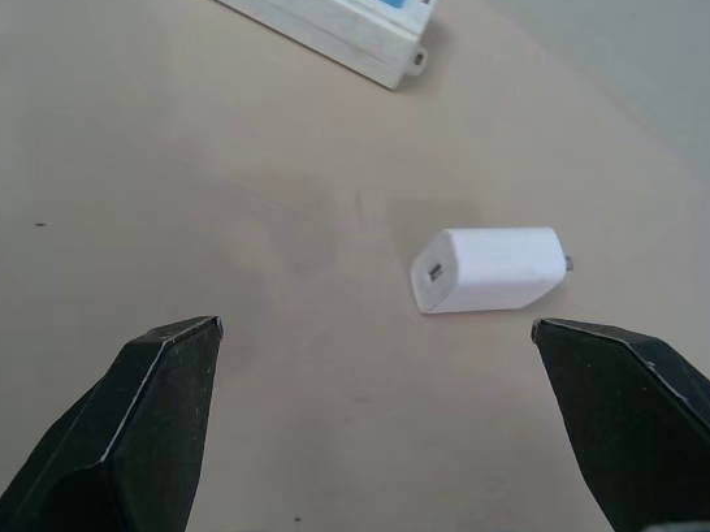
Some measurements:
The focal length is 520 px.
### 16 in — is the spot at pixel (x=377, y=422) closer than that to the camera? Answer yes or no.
Yes

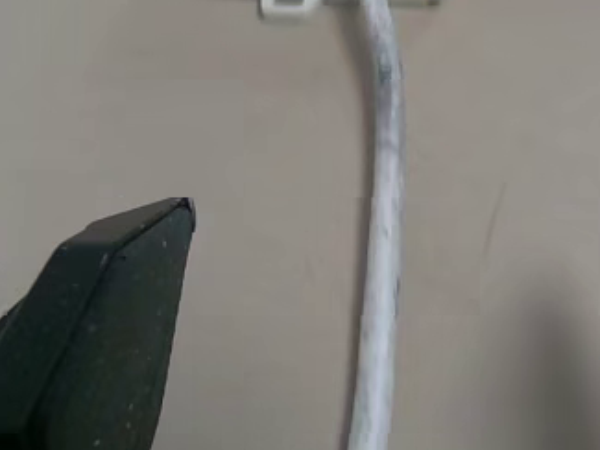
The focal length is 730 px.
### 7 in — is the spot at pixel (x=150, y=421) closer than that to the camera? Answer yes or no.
Yes

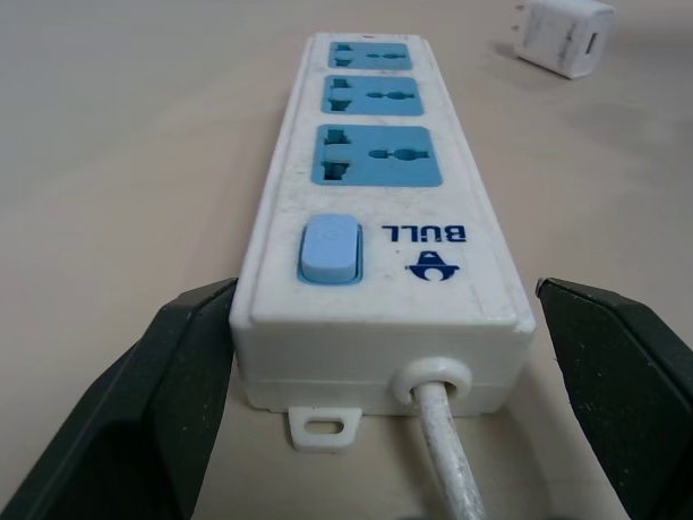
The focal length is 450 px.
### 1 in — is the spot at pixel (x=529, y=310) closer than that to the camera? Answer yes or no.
No

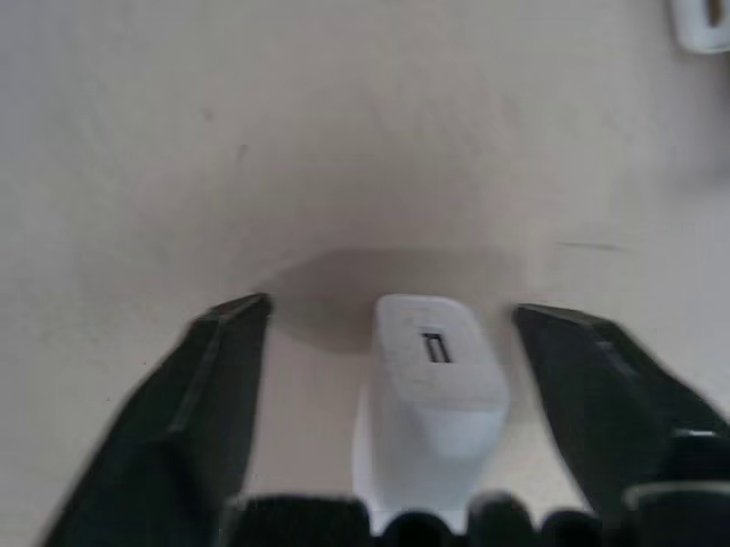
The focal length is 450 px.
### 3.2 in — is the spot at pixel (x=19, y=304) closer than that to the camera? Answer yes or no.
No

